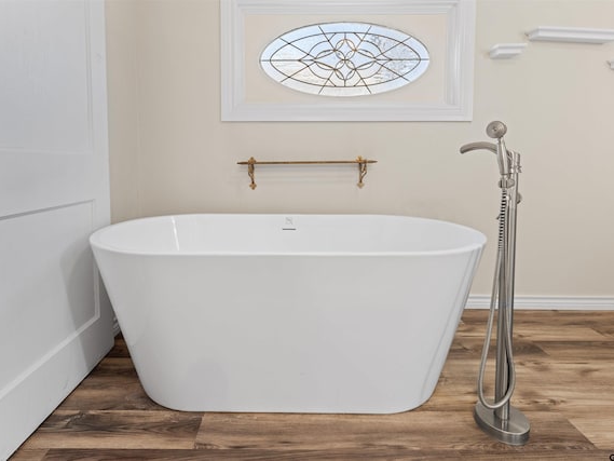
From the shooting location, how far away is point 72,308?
1.86 m

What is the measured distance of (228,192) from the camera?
277cm

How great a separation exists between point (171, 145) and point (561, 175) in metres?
2.23

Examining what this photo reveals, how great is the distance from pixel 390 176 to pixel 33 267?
6.12ft

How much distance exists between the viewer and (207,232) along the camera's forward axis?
255 cm

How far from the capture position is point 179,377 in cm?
165

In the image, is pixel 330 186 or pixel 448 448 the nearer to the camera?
pixel 448 448

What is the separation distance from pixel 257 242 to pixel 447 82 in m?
1.39

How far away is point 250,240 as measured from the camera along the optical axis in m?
2.56

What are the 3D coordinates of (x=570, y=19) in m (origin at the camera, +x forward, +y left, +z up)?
(2.67, -1.45, 1.16)

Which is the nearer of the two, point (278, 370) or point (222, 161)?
point (278, 370)

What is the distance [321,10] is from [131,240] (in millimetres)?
1622

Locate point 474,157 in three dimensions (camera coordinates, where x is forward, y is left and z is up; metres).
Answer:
(2.75, -0.95, 0.42)

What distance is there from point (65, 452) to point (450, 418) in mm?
1230

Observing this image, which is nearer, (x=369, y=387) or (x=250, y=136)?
(x=369, y=387)

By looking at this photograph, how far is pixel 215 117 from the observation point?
272cm

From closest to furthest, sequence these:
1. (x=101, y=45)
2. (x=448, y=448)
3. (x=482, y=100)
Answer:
(x=448, y=448) < (x=101, y=45) < (x=482, y=100)

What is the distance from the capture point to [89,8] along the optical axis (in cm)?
201

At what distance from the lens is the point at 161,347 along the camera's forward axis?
5.30 feet

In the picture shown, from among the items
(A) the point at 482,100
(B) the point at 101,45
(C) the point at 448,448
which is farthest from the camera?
(A) the point at 482,100

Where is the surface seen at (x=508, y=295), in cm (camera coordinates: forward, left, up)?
(153, -64, -21)

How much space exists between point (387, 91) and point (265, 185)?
88cm

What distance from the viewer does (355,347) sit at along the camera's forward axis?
160 cm
